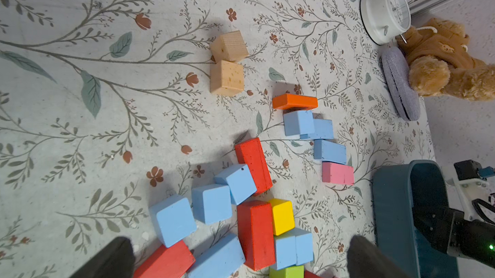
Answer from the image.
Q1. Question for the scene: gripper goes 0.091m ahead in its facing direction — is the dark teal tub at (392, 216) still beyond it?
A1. yes

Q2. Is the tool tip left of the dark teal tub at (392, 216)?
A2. yes

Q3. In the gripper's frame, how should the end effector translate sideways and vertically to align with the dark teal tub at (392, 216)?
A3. right: 0.248m, down: 0.226m

